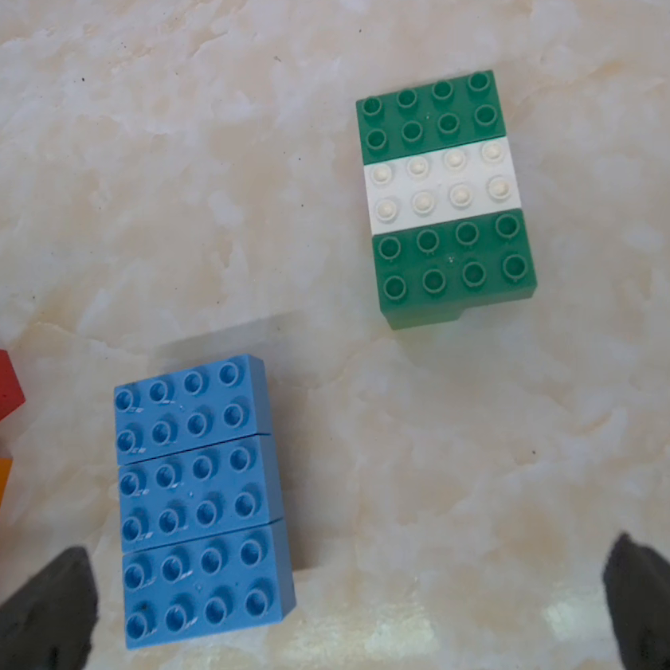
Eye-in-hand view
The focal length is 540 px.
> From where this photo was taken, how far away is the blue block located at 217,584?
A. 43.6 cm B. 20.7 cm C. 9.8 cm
B. 20.7 cm
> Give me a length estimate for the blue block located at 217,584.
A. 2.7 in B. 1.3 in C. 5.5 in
A. 2.7 in
